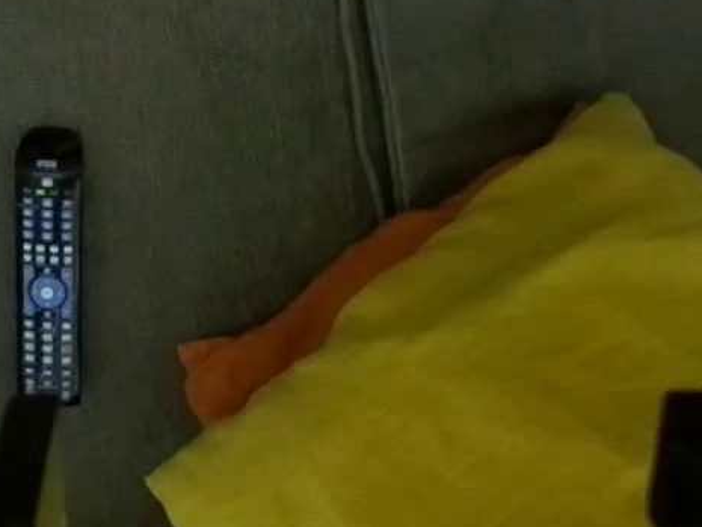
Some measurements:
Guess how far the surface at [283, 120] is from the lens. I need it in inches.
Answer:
That's 31.0 inches.
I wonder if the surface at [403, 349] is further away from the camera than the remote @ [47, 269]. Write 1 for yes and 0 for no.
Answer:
0
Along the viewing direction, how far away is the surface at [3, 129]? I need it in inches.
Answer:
Depth: 30.4 inches.
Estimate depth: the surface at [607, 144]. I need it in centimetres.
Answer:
Close to 71.2 centimetres.
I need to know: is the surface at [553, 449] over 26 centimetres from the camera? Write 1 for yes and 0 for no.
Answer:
1
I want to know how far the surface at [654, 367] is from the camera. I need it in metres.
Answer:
The surface at [654, 367] sits about 0.614 metres away.
